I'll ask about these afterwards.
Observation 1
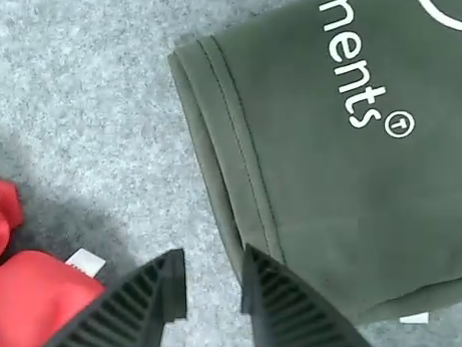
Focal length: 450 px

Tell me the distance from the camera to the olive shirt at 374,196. The olive shirt at 374,196 sits about 22.5 cm away.
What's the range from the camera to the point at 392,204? That's 22.6 cm.
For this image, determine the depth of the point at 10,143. I'd estimate 22.3 cm.
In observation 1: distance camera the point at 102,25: Approximately 21.3 cm.
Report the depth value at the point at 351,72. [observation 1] About 21.0 cm.
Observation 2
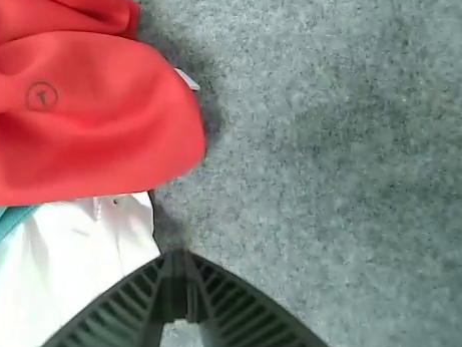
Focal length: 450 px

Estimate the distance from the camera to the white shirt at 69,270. The camera is 19.9 cm from the white shirt at 69,270.
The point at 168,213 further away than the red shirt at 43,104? Yes.
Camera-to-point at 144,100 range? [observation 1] I'd say 21.9 cm.
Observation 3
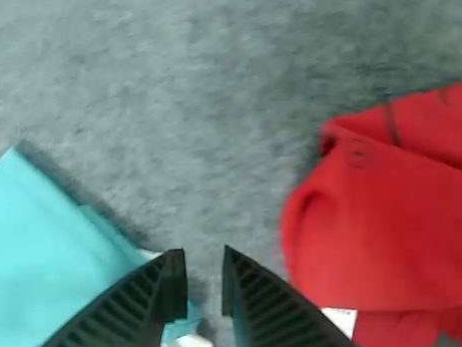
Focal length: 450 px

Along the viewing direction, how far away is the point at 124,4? 22.7 cm or so.
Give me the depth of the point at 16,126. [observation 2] 17.1 cm, roughly.
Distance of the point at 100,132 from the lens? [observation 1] It's 22.2 cm away.
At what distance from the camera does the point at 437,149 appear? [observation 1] Approximately 21.9 cm.
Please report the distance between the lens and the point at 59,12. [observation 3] 22.9 cm, roughly.
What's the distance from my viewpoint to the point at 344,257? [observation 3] It's 21.0 cm away.
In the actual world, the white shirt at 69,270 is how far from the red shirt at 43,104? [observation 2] I'd say 7.9 cm.
